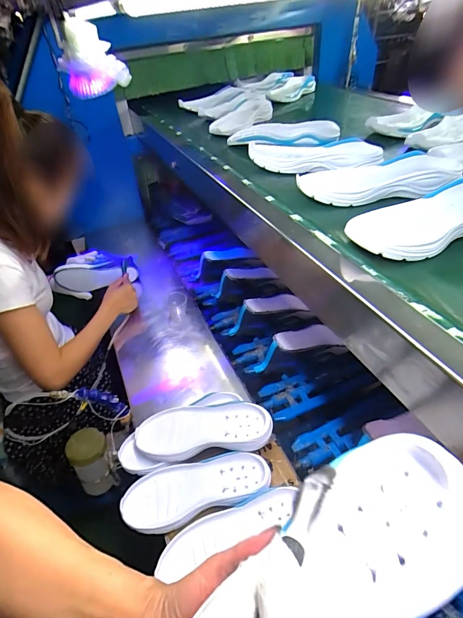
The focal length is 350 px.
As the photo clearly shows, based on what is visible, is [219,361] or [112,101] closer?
[219,361]

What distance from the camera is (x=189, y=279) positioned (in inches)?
44.59

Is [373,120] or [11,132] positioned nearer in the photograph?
[11,132]

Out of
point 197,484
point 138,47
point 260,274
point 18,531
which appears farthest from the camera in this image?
point 138,47

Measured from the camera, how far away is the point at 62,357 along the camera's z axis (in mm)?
789

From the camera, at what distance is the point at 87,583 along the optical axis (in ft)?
0.88

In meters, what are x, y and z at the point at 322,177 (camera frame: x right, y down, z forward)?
(0.151, -0.217, 0.581)

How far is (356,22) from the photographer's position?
1358 millimetres

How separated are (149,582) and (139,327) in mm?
718

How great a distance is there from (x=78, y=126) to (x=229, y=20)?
2.009ft

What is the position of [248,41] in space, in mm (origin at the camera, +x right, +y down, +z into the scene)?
(65, -1009, 1323)

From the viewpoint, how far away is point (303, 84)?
1201 millimetres

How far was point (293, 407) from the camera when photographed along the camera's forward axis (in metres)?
0.76

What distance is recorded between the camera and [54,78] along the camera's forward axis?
1.11 meters

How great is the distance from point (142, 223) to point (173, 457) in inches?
45.35

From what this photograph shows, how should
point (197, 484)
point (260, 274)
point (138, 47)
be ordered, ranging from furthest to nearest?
point (138, 47) > point (260, 274) > point (197, 484)

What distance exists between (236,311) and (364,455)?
30.12 inches

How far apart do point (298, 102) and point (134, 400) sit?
3.566ft

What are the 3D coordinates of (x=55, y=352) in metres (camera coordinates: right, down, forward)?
(-0.381, 0.095, 0.759)

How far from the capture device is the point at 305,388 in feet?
2.58

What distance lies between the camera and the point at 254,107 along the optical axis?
0.99m

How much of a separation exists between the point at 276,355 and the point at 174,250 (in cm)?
68.7

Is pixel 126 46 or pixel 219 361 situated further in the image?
pixel 126 46
